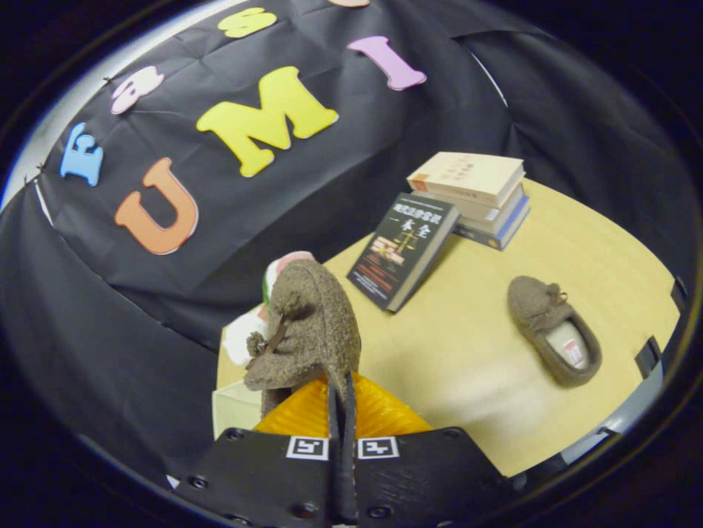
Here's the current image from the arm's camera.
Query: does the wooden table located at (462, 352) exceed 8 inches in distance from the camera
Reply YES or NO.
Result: YES
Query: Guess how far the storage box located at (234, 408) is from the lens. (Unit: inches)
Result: approximately 13.7 inches
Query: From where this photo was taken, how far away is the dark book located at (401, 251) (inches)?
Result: approximately 19.4 inches
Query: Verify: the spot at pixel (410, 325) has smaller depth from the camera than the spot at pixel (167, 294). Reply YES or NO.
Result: YES
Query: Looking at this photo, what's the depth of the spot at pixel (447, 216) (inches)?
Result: approximately 17.3 inches
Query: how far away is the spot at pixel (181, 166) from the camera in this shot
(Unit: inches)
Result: approximately 21.4 inches
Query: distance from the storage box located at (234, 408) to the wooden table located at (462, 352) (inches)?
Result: approximately 17.8 inches
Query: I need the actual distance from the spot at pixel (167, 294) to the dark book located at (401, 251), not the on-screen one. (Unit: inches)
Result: approximately 34.7 inches
